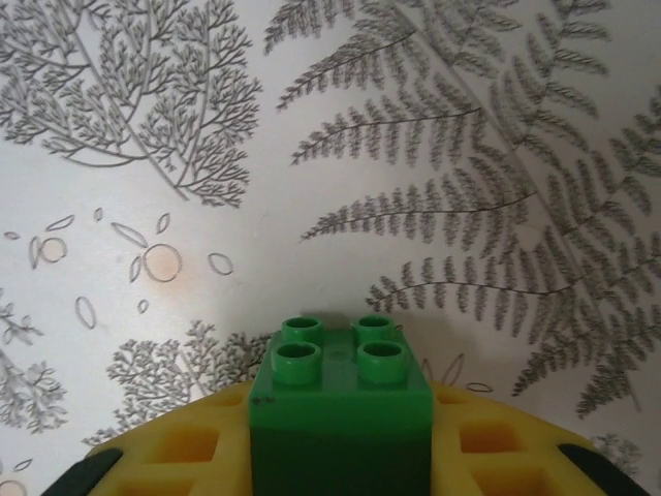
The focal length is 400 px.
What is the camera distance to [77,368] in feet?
0.322

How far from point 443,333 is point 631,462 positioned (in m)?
0.065

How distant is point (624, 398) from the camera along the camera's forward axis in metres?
0.105

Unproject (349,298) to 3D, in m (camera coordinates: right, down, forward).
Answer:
(0.004, 0.012, 0.099)

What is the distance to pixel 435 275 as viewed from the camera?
0.325 ft

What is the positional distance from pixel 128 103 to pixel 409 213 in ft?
0.229

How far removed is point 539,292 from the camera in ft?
0.331

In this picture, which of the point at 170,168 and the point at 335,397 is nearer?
the point at 335,397

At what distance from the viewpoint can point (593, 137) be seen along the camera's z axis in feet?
0.317

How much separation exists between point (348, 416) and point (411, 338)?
0.038 meters

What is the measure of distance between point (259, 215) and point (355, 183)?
24 mm

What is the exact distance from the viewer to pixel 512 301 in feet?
0.330

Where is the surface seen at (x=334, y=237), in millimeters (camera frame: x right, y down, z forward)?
(0, -3, 97)

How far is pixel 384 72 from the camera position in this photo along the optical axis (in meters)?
0.093

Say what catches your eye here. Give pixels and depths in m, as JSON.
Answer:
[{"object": "green four-stud lego", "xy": [341, 408], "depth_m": 0.067}]

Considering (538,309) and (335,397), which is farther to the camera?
(538,309)

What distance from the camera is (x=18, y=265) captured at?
9.4 centimetres
